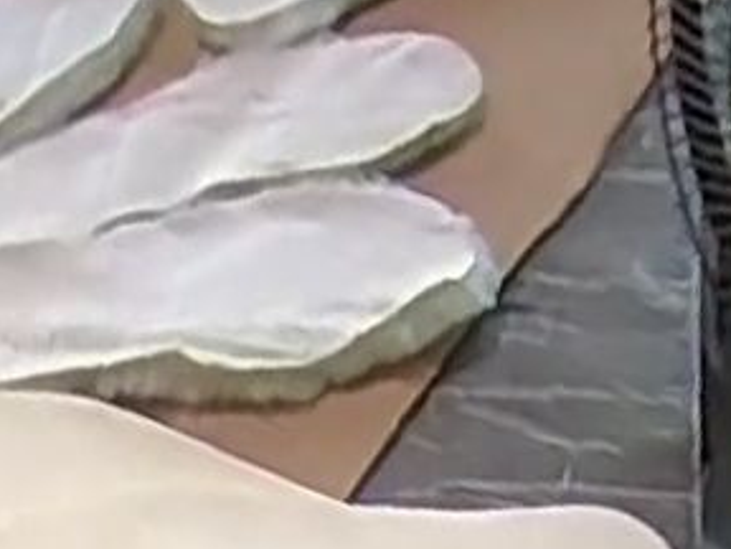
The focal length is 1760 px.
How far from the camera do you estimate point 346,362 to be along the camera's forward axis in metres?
0.686

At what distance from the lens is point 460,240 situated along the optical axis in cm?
71.7

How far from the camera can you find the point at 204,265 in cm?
71.9

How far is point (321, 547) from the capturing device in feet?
2.044

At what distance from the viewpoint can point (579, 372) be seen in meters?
0.707

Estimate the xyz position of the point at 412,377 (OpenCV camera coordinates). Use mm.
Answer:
(18, 41, 699)

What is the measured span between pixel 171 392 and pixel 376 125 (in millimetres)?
182

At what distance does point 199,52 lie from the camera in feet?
2.795

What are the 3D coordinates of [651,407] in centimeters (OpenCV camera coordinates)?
(11.0, 5.2, 69.0)

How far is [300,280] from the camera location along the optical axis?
2.346 ft

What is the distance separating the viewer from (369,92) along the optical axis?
79.0cm

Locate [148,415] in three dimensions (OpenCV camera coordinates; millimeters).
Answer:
(-84, 54, 676)

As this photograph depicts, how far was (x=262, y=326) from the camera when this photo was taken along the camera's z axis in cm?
69.4
